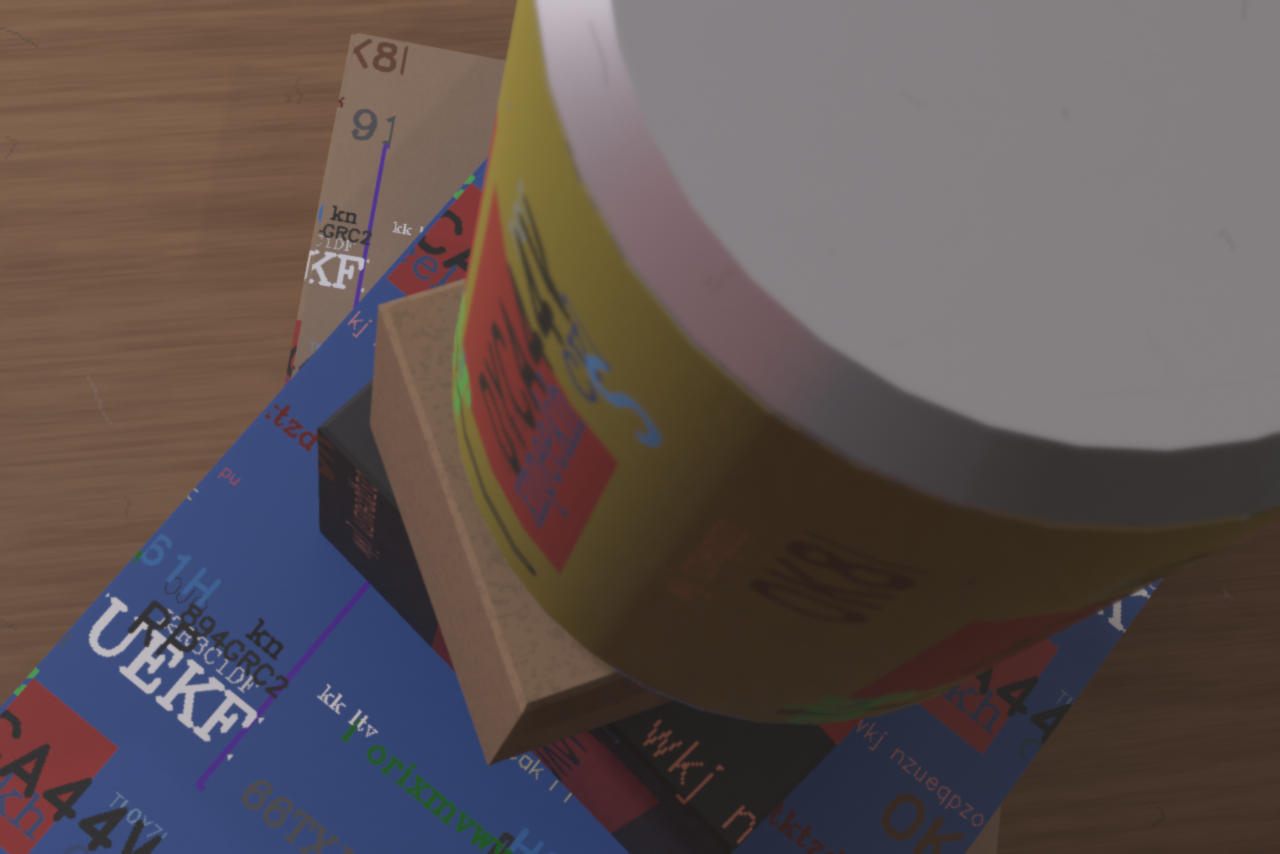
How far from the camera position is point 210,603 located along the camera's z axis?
0.364m

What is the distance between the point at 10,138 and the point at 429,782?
15.5 cm

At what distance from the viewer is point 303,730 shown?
0.361 meters

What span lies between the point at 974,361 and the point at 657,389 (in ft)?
0.081

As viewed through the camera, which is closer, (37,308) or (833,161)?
(833,161)

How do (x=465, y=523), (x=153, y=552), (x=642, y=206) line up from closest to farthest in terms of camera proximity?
1. (x=642, y=206)
2. (x=465, y=523)
3. (x=153, y=552)

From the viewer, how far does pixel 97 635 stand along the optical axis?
1.183 feet

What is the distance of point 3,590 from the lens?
40.8 centimetres

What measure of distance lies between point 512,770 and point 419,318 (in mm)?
131

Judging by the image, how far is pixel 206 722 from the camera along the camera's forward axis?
35.9 cm

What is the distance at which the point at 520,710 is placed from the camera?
243 mm

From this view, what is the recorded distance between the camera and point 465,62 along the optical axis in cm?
41.8

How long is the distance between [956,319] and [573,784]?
0.225 meters

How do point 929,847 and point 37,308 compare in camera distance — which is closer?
point 929,847

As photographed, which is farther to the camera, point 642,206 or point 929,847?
point 929,847

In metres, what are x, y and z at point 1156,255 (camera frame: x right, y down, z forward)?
(0.033, -0.011, 0.144)

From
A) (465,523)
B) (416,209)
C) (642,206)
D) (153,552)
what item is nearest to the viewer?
(642,206)

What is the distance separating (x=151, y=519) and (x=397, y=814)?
8.7cm

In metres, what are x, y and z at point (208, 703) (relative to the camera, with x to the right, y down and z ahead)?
(-0.068, 0.044, 0.360)

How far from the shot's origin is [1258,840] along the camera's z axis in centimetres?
42.7

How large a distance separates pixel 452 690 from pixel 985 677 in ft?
0.289

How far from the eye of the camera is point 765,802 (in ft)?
0.978

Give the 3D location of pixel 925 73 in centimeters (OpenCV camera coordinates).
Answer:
(1.8, -2.2, 14.5)
